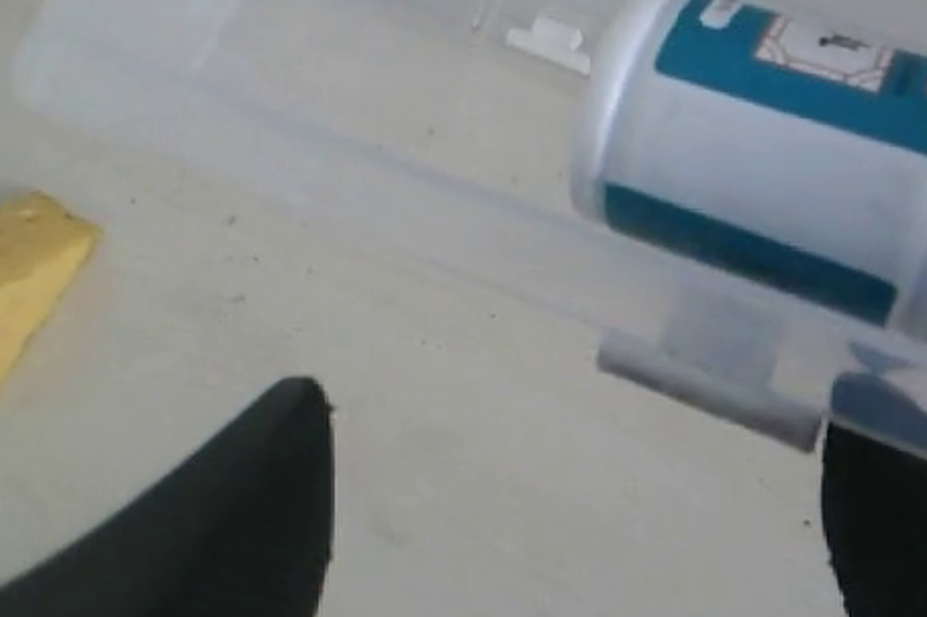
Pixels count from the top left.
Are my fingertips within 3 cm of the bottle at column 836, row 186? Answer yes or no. no
